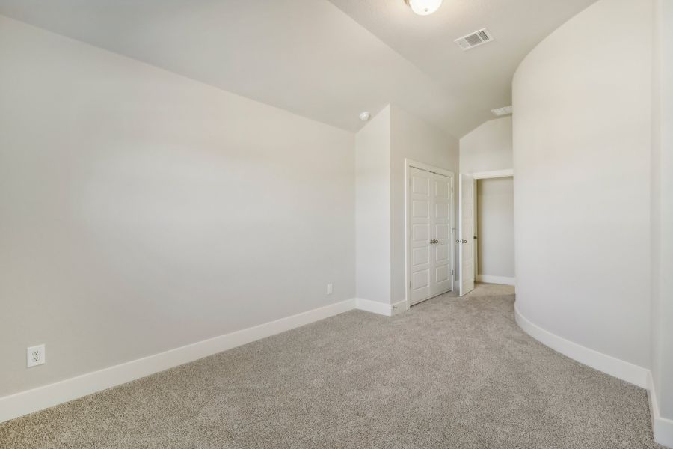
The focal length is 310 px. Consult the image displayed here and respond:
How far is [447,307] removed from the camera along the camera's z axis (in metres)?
4.23

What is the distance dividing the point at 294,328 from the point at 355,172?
217 cm

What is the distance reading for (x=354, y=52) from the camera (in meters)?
2.97

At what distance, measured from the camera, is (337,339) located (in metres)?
3.11

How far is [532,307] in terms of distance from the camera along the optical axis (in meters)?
3.13

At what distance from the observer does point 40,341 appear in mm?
1986

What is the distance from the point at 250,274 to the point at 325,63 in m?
2.20

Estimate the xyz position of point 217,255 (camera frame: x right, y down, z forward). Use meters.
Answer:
(-1.10, 0.29, 2.86)

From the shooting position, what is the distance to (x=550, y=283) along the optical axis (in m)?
2.85

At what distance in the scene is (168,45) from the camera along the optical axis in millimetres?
2330

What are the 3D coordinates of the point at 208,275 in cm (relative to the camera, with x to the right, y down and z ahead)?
(-116, 46, 279)

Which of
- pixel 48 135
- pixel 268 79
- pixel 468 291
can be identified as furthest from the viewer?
pixel 468 291

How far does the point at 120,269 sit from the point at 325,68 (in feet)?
8.26

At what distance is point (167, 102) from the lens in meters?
2.54

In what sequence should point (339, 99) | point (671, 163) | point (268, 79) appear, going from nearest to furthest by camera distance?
point (671, 163)
point (268, 79)
point (339, 99)

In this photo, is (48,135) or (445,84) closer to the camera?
(48,135)

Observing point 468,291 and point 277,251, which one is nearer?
point 277,251

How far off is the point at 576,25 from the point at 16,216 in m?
4.32

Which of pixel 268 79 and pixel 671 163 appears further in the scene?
pixel 268 79

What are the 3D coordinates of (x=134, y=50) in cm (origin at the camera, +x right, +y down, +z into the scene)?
(-149, -129, 229)

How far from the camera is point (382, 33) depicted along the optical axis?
2.83m

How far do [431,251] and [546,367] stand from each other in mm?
2359

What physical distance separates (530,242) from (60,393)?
13.3 ft
